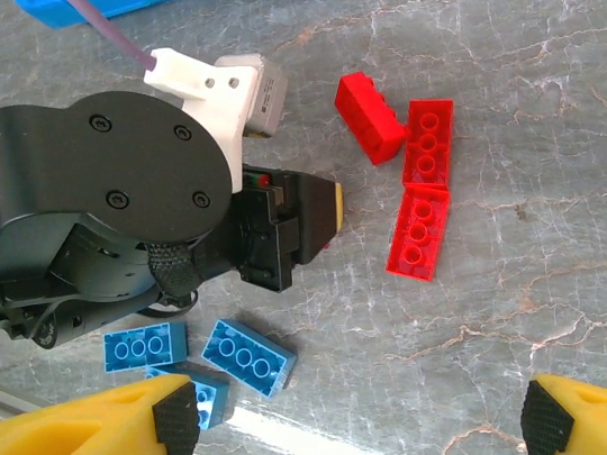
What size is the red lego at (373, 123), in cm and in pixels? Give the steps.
Physical span ≈ 6.9 cm
Edge pixels: (343, 78), (395, 155)
Apparent span = sqrt((395 - 343)^2 + (155 - 78)^2) = 93 px
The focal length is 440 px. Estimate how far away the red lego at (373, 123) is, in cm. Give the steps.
Depth = focal length * physical span / apparent span = 440 * 6.9 / 93 = 32.6 cm
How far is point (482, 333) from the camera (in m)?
0.305
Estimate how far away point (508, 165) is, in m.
0.320
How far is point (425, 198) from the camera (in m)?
0.316
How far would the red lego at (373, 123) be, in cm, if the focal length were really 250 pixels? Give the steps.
Depth = focal length * physical span / apparent span = 250 * 6.9 / 93 = 18.5 cm
